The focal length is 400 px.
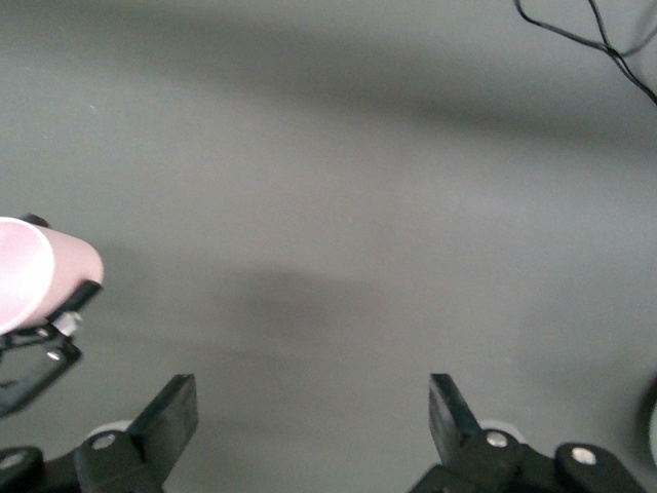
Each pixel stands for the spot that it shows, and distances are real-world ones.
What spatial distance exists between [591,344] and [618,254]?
13.4 centimetres

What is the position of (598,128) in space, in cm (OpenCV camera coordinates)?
(35.4, -15.8, 52.0)

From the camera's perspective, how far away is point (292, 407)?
0.61 m

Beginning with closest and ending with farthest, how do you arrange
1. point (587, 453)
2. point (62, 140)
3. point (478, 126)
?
point (587, 453) < point (478, 126) < point (62, 140)

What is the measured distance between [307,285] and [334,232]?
0.09 m

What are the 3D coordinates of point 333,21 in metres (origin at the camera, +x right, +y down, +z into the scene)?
(0.002, -0.298, 0.518)

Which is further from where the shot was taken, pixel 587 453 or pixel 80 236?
pixel 80 236

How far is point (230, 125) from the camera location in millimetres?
547

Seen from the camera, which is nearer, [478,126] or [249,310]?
[478,126]

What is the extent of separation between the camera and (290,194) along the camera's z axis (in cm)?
55.6

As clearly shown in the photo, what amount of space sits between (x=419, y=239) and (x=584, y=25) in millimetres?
343

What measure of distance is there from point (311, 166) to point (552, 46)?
34.9cm

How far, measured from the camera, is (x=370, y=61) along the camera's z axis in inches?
20.60

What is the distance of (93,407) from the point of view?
2.057ft

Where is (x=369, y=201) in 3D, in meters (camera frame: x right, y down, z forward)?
(0.052, -0.064, 0.552)

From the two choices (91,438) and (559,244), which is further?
(559,244)

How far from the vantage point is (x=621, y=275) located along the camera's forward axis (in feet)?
1.80

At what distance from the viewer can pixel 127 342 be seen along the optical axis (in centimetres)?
60.6

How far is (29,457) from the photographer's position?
101 mm

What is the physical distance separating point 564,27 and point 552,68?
0.166 ft

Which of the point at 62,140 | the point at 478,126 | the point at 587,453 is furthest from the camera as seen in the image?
the point at 62,140

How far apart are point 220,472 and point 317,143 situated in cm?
53.6

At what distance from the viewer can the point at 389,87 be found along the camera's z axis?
20.75 inches
